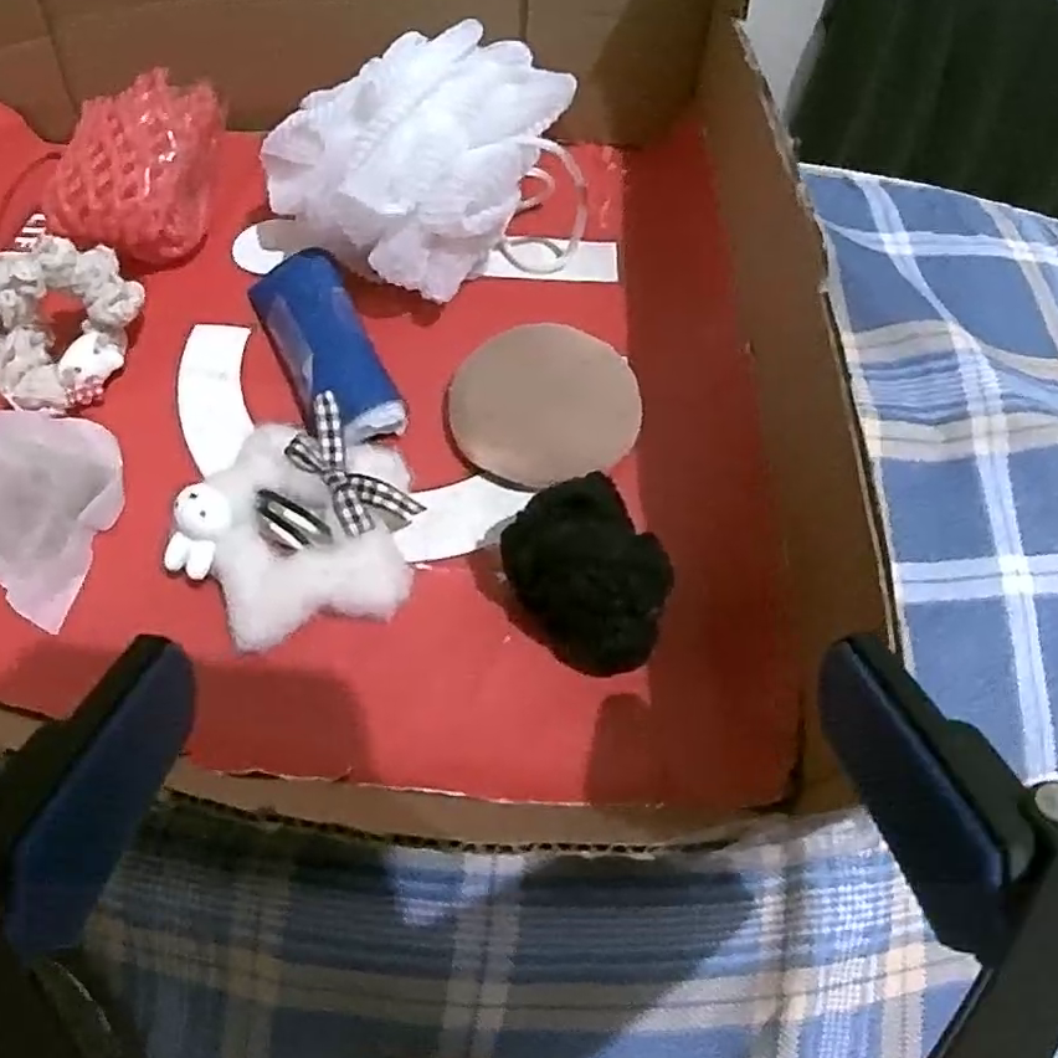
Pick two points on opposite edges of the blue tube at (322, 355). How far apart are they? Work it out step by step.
Actual size ≈ 2.6 cm
Edges: (287, 372), (367, 334)
Size in the image = √((367 - 287)² + (372 - 334)²) = 89 px
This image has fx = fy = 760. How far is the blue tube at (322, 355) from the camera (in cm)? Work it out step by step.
Distance from the camera = focal length × actual size / size in the image = 760 × 2.6 / 89 = 22.2 cm
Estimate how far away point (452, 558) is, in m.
0.189
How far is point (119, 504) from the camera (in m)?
0.190
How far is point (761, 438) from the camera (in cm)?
17.5
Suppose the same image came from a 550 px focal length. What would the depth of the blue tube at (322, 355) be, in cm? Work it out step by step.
Distance from the camera = focal length × actual size / size in the image = 550 × 2.6 / 89 = 16.1 cm
